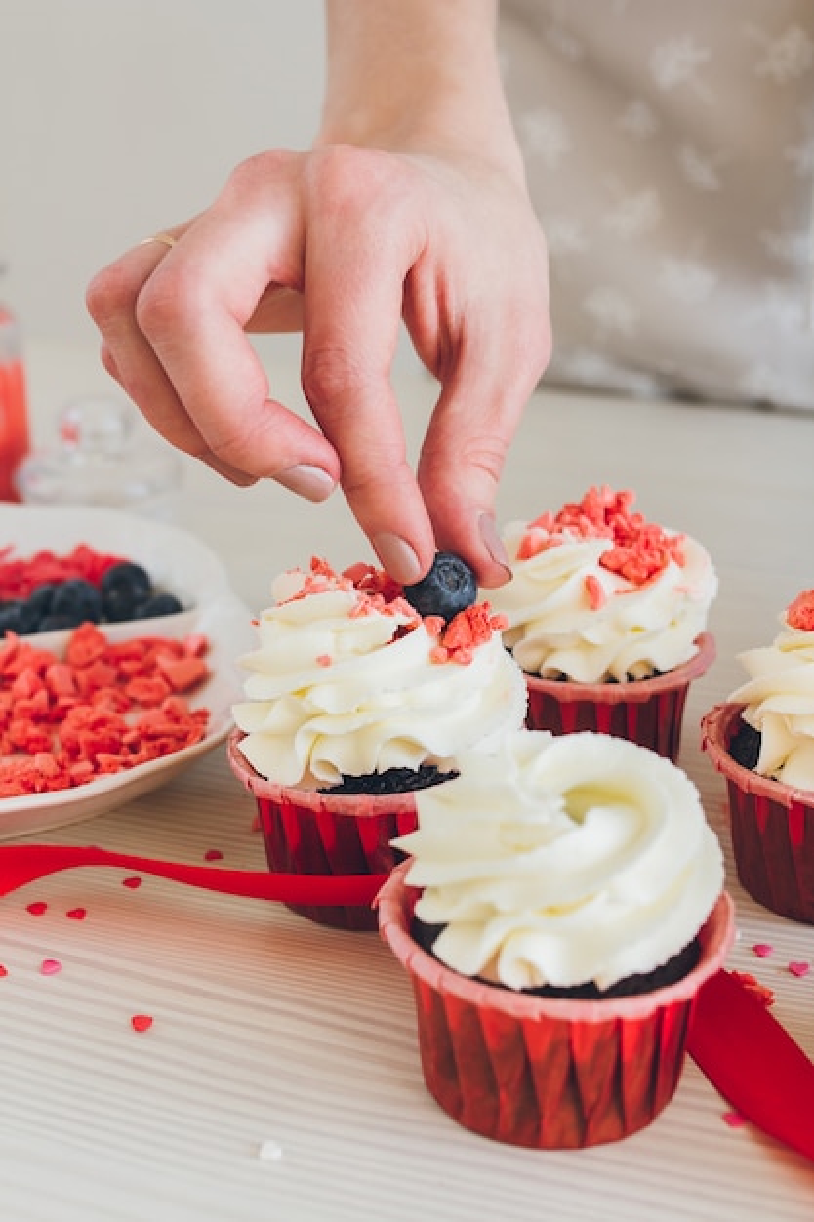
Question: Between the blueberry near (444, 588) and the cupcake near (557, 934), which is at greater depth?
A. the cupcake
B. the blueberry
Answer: B.

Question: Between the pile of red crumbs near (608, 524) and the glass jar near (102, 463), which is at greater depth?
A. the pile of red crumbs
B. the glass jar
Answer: B.

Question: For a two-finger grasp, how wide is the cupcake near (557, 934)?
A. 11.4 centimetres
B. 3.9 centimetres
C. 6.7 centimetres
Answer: C.

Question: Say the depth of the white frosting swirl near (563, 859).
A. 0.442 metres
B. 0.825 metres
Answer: A.

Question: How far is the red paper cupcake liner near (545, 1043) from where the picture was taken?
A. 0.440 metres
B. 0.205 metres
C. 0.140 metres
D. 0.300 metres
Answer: A.

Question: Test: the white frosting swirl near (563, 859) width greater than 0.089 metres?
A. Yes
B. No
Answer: B.

